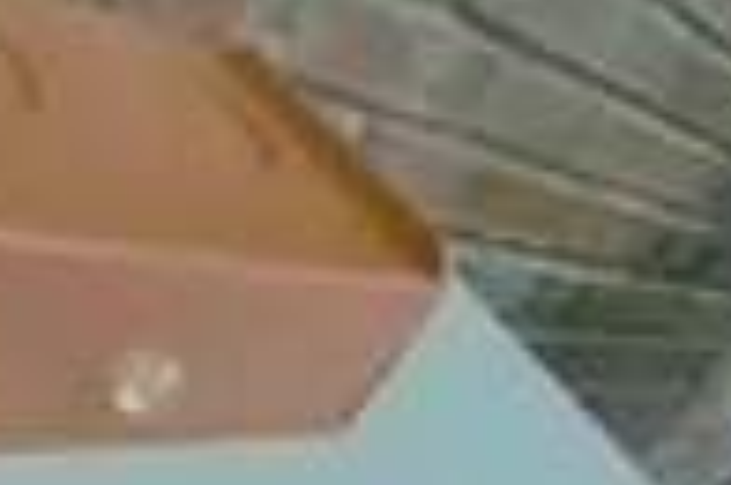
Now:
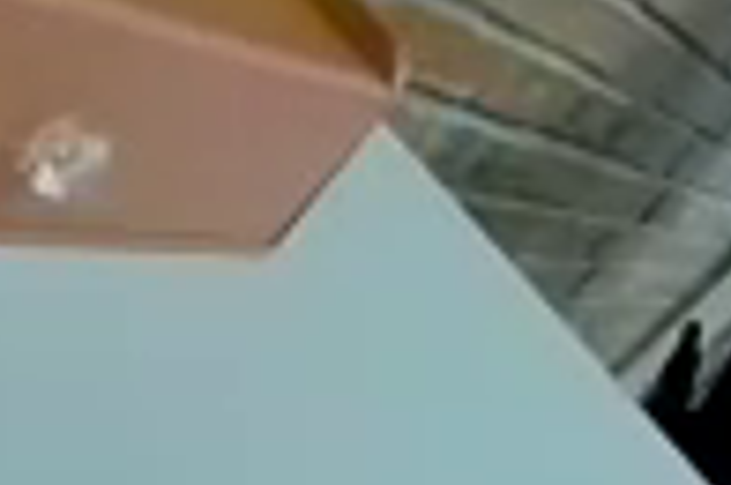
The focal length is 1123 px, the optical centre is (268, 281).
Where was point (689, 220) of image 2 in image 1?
out of view
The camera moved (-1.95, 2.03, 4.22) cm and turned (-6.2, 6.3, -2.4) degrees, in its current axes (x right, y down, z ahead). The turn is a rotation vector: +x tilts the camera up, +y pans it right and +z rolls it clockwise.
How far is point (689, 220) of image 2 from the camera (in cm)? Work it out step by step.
Match in image 1: out of view, so can't triangulate
Estimated depth ≈ 131.3 cm
